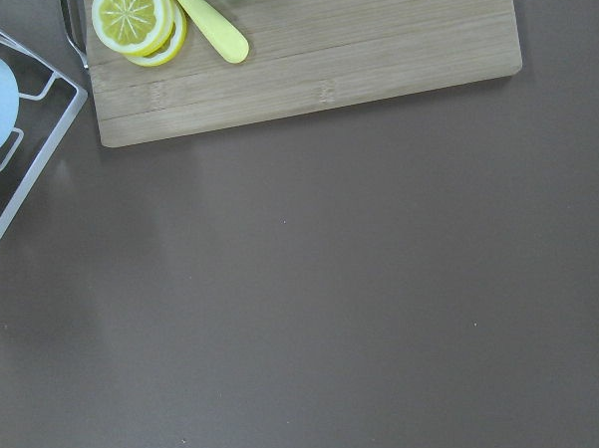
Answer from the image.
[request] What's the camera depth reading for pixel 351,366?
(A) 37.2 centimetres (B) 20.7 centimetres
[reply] A
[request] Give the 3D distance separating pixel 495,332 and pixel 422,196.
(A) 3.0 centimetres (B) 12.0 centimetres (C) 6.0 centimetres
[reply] B
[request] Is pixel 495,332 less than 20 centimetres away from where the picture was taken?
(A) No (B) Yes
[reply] A
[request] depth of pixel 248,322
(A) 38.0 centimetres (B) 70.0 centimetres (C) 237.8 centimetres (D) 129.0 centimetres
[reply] A
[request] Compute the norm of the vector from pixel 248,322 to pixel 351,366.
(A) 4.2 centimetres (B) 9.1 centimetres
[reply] B
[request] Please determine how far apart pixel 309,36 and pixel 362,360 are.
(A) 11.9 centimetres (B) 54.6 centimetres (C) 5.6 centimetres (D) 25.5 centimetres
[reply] D
